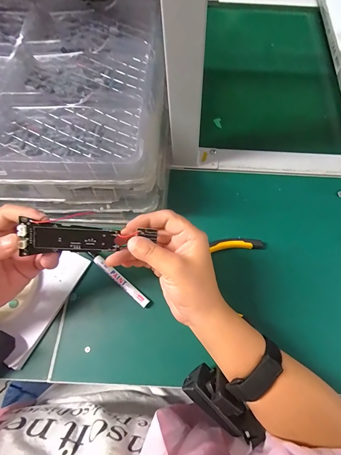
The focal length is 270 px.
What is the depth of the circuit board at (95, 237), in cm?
24.1
